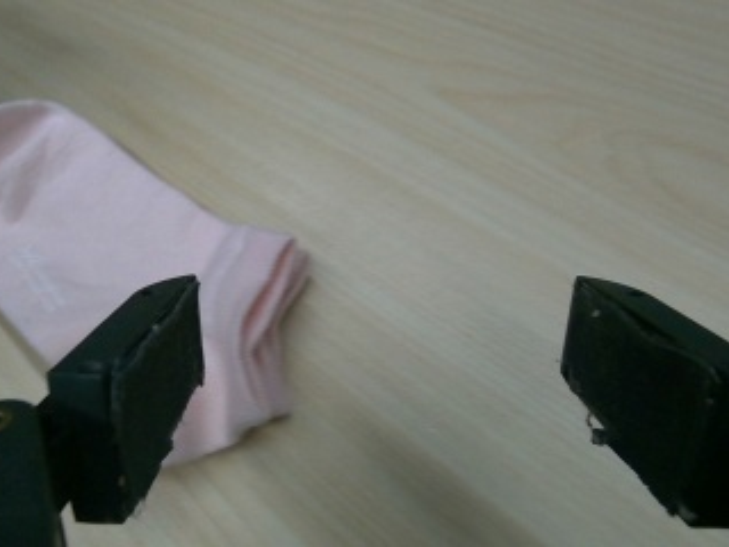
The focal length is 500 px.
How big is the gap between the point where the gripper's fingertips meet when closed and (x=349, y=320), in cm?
6.6

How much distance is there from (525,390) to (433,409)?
3.0 cm

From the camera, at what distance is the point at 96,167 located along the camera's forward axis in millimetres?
212

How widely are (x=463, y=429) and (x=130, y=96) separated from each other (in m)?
0.223

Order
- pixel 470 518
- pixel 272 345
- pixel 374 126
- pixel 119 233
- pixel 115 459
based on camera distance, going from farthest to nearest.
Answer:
pixel 374 126 > pixel 119 233 > pixel 272 345 > pixel 470 518 > pixel 115 459

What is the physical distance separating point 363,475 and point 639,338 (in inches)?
4.00

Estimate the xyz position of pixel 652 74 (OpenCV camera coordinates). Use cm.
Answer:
(12.7, -8.8, 22.4)

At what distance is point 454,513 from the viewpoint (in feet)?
0.478

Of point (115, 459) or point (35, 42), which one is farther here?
point (35, 42)

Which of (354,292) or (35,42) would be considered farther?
(35,42)

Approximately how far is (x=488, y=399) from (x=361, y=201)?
0.299 ft

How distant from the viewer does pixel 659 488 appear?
2.89 inches

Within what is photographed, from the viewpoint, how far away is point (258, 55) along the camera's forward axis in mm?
252

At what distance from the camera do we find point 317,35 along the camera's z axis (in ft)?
0.841

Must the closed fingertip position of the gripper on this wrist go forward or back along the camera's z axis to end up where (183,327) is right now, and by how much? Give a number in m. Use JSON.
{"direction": "back", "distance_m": 0.029}

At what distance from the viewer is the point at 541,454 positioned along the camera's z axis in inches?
5.99

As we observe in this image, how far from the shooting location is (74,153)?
8.42 inches

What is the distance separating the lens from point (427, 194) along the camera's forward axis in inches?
7.94

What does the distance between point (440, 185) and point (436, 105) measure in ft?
0.149

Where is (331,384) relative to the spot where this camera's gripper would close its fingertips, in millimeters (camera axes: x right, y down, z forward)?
(-14, 31, 54)

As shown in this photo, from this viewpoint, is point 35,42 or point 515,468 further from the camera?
point 35,42

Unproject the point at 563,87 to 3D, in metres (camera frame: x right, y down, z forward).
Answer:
(0.089, -0.083, 0.225)

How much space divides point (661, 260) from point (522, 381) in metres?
0.069

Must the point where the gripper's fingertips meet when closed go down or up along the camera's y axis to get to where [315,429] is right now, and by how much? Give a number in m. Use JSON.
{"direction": "down", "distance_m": 0.044}

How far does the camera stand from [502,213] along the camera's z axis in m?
0.195

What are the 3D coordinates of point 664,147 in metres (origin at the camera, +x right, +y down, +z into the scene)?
(0.120, -0.051, 0.204)

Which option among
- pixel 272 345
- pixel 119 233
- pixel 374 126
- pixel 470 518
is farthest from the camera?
pixel 374 126
